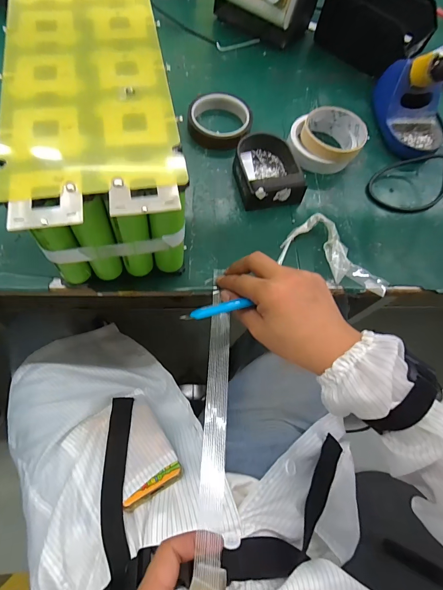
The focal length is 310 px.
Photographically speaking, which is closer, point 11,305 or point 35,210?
point 35,210

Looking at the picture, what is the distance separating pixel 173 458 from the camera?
377mm

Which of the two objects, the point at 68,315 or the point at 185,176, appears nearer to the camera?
the point at 185,176

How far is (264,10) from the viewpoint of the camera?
19.66 inches

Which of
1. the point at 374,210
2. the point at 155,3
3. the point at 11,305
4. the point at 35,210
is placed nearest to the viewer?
the point at 35,210

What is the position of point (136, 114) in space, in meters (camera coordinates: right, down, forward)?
(-0.072, -0.149, 0.258)

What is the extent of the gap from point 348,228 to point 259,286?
18.9 cm

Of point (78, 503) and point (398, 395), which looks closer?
point (398, 395)

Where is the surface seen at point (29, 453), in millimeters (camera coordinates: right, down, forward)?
(-272, 225, 414)

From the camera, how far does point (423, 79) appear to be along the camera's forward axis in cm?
44.2

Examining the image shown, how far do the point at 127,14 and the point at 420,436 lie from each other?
0.475m

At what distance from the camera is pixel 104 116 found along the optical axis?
9.96 inches

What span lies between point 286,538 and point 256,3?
0.725 metres

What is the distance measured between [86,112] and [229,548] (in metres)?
0.419

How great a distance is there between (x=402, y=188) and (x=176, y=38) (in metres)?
0.439

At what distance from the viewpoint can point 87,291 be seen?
1.125 feet

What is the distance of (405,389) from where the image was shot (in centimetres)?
27.4

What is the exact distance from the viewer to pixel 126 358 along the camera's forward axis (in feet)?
1.705

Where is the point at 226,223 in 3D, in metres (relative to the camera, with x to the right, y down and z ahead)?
(0.004, -0.089, 0.398)

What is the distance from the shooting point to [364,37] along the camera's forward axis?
1.699 ft

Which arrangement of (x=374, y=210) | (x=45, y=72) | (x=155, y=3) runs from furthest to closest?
(x=155, y=3) > (x=374, y=210) > (x=45, y=72)

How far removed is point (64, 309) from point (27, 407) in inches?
22.60

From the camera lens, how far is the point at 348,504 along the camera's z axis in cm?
41.0
